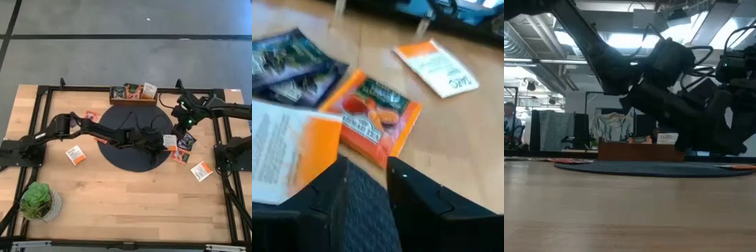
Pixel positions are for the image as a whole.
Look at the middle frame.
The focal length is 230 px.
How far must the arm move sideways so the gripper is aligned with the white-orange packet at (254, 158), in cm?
left by 6.2 centimetres

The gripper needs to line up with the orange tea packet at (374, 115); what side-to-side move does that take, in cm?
right by 1.1 centimetres

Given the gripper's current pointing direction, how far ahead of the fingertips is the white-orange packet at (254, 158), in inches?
0.7 inches

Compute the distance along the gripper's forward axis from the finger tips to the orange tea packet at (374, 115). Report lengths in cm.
6.8 centimetres

